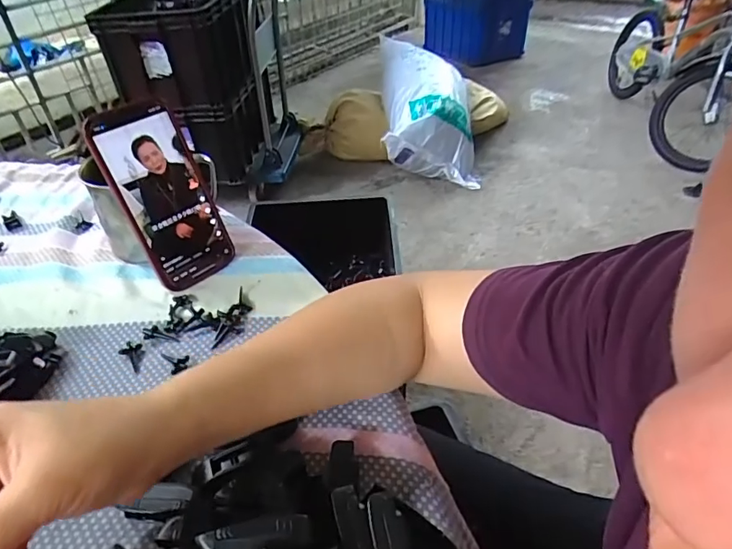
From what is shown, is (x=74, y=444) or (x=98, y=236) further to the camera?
(x=98, y=236)

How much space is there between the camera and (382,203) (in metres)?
1.46

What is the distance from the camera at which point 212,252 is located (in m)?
0.46

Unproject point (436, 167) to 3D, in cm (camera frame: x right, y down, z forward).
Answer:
(28.7, -44.7, 210.7)

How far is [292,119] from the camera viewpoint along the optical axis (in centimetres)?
231.0

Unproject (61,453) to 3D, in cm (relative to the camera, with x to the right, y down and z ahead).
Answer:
(-12.4, 7.3, 19.1)

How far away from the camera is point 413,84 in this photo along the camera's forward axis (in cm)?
221.0

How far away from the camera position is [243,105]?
191.1 cm

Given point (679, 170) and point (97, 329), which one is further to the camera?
point (679, 170)

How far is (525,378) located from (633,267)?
0.08 m

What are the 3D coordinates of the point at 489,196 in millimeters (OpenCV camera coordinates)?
(494, -315, 2060)

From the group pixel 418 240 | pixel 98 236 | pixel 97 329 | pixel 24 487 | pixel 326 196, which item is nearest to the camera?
pixel 24 487

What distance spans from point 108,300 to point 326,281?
118.8 cm

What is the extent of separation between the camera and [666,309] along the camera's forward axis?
0.802 ft

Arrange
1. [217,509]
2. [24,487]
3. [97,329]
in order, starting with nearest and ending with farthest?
[24,487], [217,509], [97,329]

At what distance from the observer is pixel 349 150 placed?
2342 millimetres

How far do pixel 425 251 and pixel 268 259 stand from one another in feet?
4.58

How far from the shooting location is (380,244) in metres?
1.53

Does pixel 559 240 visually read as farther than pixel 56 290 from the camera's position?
Yes

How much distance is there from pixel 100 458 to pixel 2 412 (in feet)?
0.16

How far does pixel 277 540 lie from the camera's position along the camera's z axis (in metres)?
0.23

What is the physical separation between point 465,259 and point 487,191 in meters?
0.45

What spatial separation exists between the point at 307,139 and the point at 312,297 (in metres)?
2.05
